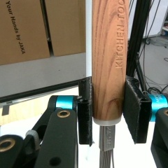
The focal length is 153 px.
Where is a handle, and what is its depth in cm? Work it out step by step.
Position in the image: (108, 59)
Endpoints: (92, 63), (126, 63)
Apparent span = 126 - 92 = 34 px
Real span ~ 2.1 cm
Depth = focal length * real span / apparent span = 153 * 2.1 / 34 = 9.5 cm
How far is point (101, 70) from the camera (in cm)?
9.4
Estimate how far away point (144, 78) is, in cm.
159.2
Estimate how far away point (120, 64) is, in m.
0.093
